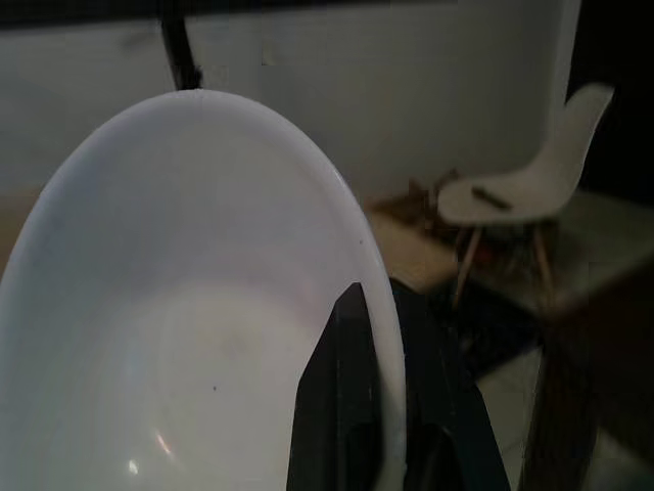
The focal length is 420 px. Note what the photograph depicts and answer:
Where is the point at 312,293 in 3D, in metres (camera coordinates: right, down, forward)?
(-0.004, 0.014, 0.113)

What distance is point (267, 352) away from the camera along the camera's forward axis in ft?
0.40

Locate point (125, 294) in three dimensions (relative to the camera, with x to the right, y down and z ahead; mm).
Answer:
(-68, 18, 142)

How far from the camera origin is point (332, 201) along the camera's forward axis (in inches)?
3.25

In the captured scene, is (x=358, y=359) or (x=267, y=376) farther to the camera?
(x=267, y=376)

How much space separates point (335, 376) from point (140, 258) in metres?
0.10

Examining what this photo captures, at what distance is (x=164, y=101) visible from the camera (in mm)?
104

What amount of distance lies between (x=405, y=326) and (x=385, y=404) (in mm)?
15

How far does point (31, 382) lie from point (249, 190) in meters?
0.10

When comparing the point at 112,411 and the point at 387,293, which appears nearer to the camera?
the point at 387,293

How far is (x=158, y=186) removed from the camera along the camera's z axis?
0.12m

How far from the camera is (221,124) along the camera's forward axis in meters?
0.10

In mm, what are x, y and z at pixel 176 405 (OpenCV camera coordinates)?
(-47, 52, 131)

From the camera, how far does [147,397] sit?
13.4 cm

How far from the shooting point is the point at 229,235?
12.7 cm

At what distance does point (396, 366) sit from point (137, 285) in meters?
0.10

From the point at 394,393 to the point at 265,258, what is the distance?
0.209ft

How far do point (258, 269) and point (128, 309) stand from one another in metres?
0.05

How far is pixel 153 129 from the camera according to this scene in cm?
11.1

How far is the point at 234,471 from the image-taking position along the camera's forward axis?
118mm
